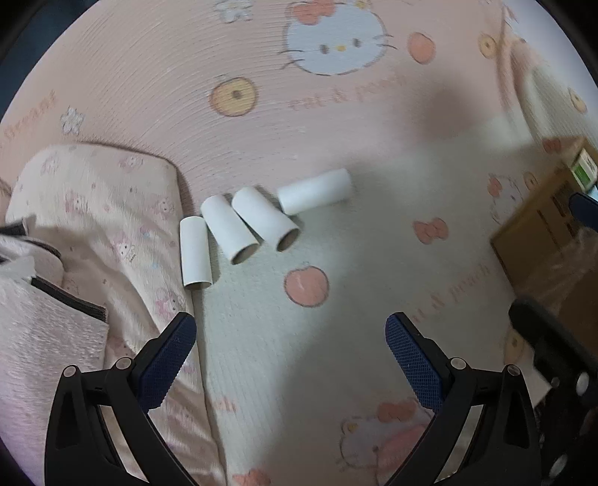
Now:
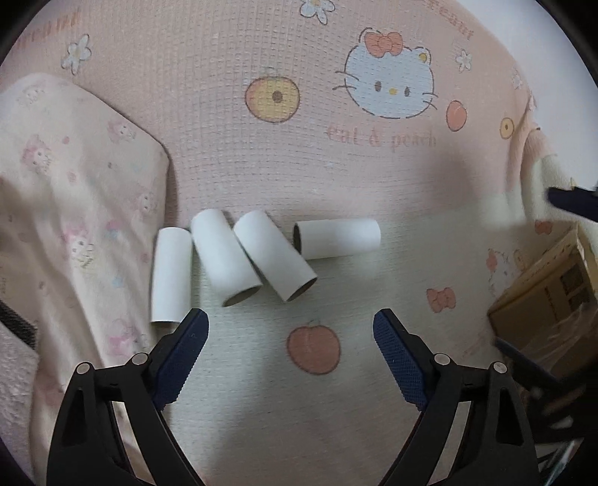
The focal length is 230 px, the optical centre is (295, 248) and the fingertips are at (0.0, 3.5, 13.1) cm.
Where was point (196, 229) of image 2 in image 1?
[204, 214]
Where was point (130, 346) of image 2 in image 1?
[170, 305]
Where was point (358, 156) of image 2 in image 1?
[326, 116]
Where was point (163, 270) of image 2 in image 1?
[187, 249]
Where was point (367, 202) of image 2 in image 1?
[346, 154]
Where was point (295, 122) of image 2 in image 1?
[259, 108]
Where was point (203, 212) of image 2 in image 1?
[207, 200]
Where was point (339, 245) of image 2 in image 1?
[315, 198]
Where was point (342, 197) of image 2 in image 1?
[321, 155]
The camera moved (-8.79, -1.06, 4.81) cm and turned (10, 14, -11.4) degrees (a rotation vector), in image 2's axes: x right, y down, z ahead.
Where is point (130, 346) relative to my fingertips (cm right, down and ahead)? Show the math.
Match in image 1: (170, 305)
Lens distortion: too large to triangulate
Depth by eye ≈ 14.9 cm
Right of the camera ≈ -14.5 cm
Down from the camera ≈ 8.6 cm
From the fingertips = (right, down, depth) - fingertips = (-14.5, 8.6, 14.9) - (0.0, 3.5, 13.1) = (-14.5, 5.1, 1.8) cm
Is that point where the fingertips would close? no
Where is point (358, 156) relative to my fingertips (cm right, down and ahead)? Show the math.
Match in image 1: (326, 116)
Lens distortion: large, but it mostly cancels out here
Corrected for the turn = (326, 116) rotated by (-10, -14, 11.4) degrees = (289, 169)
Shift in x = 289 - 358 = -69 px
Pixels from centre = 289 - 295 = -6 px
Depth = (focal length * move right - pixels from centre * move ahead) / shift = (230 * (-8.79) - (-6) * 4.81) / (-69) = (-2021.7 - (-28.86)) / (-69) = -1992.84 / (-69) = 28.9 cm
Right of the camera ≈ 8.5 cm
Down from the camera ≈ -12.6 cm
From the fingertips = (right, down, depth) - fingertips = (8.5, -12.6, 28.9) - (0.0, 3.5, 13.1) = (8.5, -16.1, 15.8) cm
Is that point where the fingertips would close? no
